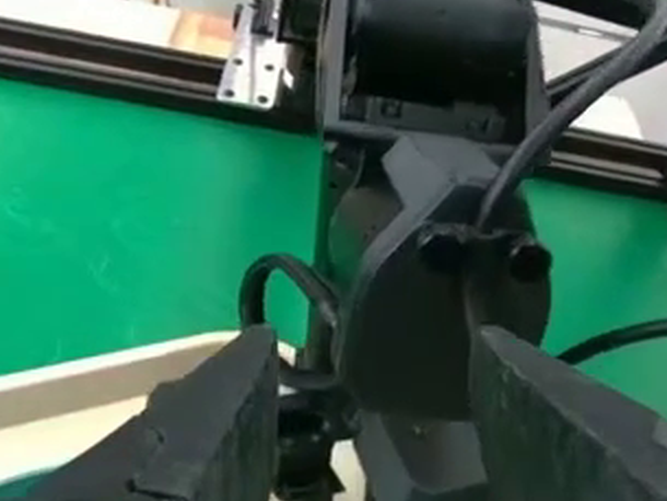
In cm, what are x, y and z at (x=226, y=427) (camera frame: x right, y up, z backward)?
(-1.1, -1.8, -7.1)

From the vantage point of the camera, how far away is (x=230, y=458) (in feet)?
0.232

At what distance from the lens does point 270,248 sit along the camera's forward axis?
20.70 inches

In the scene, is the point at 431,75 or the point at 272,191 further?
the point at 272,191

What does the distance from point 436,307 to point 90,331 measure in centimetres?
31.4

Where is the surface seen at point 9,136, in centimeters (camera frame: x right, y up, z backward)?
(-25.8, 9.1, -55.1)

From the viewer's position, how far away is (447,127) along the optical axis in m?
0.246

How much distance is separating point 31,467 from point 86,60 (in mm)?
389

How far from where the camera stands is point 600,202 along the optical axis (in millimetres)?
647

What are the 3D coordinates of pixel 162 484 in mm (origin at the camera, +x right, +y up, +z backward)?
(-15, -20, -60)

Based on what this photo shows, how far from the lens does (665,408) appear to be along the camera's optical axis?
50.1 cm

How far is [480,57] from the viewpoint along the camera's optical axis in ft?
0.799

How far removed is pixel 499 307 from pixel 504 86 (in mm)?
95

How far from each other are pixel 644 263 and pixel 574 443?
57.9 centimetres

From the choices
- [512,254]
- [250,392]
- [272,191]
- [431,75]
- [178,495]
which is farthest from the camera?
[272,191]

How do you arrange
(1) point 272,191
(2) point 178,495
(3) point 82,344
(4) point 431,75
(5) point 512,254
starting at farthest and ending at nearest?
1. (1) point 272,191
2. (3) point 82,344
3. (4) point 431,75
4. (5) point 512,254
5. (2) point 178,495

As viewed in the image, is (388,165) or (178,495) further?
(388,165)

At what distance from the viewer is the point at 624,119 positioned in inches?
29.34

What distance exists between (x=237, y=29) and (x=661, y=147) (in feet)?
1.401

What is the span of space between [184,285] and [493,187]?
1.095 ft

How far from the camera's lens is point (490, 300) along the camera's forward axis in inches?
7.46

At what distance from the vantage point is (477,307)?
0.190 m

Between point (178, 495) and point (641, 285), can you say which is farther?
point (641, 285)
